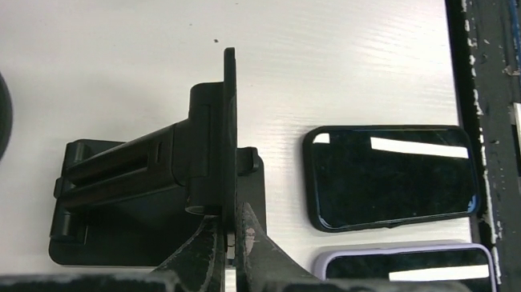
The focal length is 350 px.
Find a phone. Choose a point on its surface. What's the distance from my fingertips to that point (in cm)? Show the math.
Where the fingertips would meet: at (231, 210), depth ≈ 14.9 cm
Phone: at (389, 174), depth ≈ 25.8 cm
Forward = object depth − fingertip depth = 25.8 − 14.9 = 10.9 cm
Right of the fingertips ≈ 11.7 cm
Down from the fingertips ≈ -1.3 cm
Distance = √(forward² + right² + down²) = √(10.9² + 11.7² + (-1.3)²) = 16.0 cm
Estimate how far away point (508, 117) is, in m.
0.31
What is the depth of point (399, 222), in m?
0.25
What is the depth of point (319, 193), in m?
0.24
